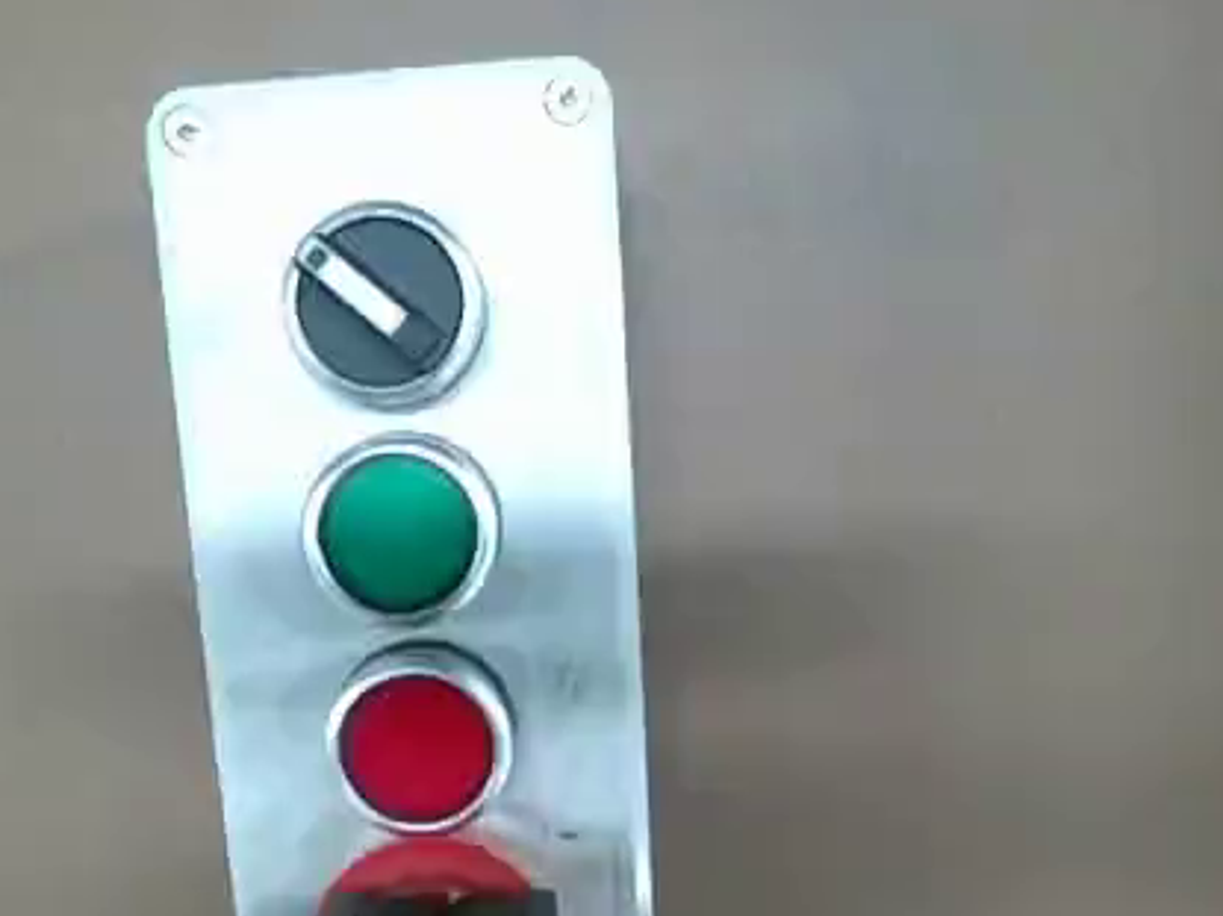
To pick up the small red button at x=419, y=734, how wide is it across in cm? No need to be exact. Just the number.
Answer:
2
Before I pick it up, is the black knob wider than 6 cm?
Answer:
Nope
Tell me if the green button at x=399, y=525 would slide into a 1.1 cm opening without touching the sides.
Answer:
Nope
